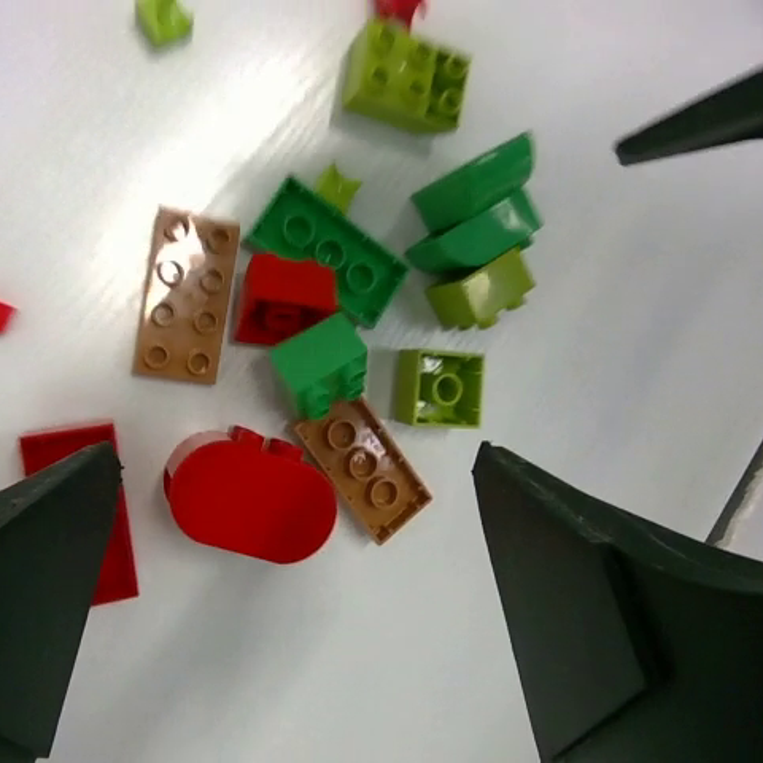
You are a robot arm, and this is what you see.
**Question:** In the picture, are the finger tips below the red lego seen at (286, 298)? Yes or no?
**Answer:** Yes.

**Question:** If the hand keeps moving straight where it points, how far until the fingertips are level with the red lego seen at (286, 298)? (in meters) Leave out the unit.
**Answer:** 0.08

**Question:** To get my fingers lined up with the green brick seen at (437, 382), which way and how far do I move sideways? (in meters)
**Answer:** 0.06 right

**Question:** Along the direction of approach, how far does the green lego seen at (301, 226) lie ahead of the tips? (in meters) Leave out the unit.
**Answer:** 0.13

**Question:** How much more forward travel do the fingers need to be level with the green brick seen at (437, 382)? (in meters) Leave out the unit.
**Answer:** 0.09

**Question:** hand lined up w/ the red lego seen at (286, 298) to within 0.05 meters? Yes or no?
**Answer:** Yes.

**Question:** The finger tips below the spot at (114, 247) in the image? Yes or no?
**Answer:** Yes.

